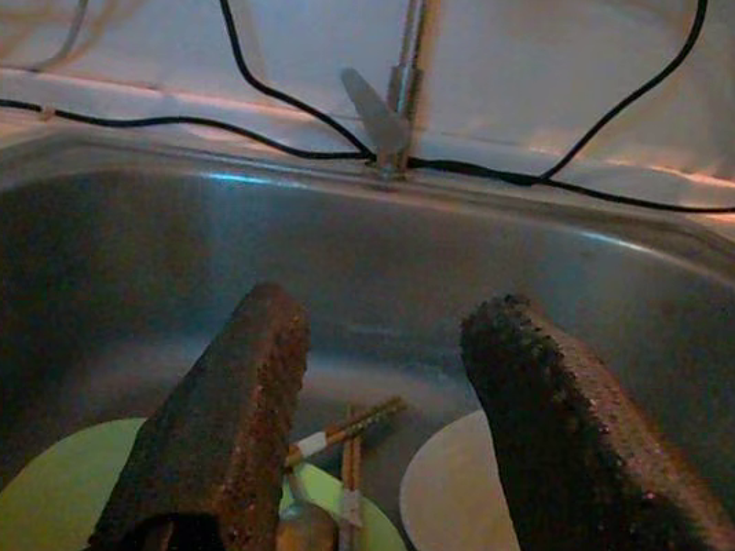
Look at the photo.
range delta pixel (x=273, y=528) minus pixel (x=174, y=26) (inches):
-15.9
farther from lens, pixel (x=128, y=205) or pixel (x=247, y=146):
pixel (x=247, y=146)
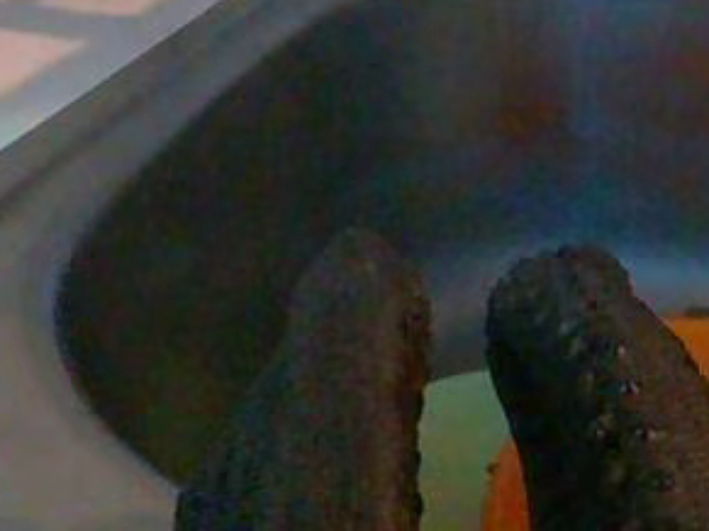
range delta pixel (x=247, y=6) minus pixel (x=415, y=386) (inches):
12.3
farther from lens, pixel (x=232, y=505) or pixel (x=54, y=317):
pixel (x=54, y=317)
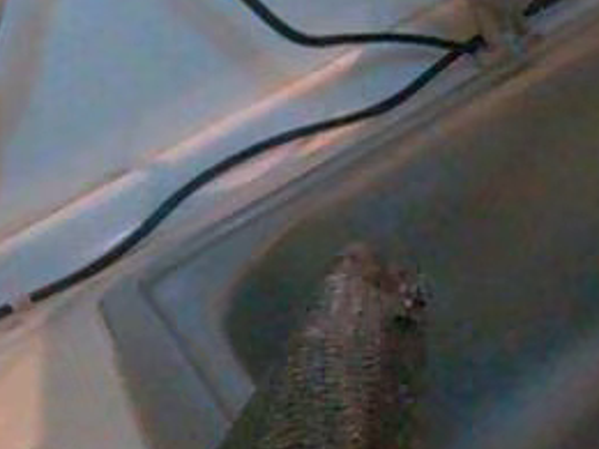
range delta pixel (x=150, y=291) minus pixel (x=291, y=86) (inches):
-4.3
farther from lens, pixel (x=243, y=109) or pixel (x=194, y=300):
pixel (x=243, y=109)
